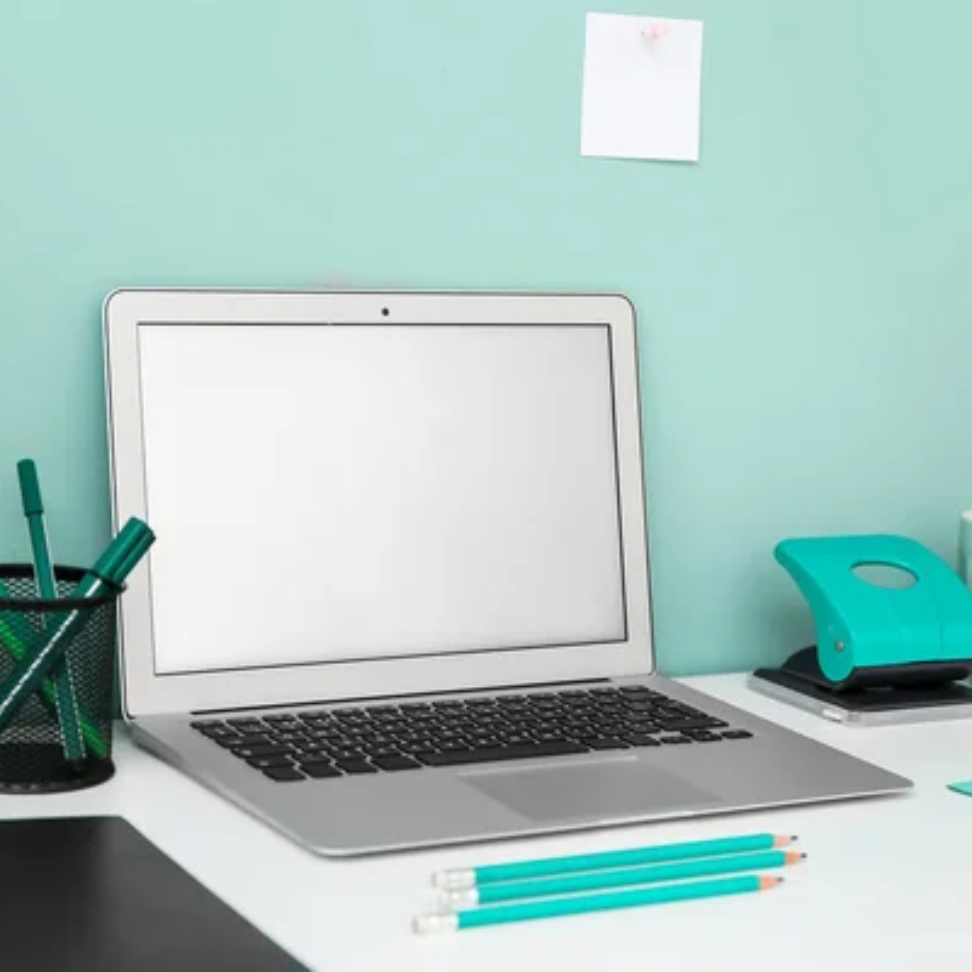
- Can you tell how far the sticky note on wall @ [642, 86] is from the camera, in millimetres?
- 1519 millimetres
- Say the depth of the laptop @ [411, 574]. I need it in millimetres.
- 1439 millimetres
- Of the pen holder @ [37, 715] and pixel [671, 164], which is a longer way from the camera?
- pixel [671, 164]
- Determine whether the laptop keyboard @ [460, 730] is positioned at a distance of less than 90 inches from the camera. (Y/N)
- Y
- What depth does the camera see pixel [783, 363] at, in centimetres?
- 158.8 centimetres
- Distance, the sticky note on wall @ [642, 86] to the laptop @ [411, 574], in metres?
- 0.311 metres
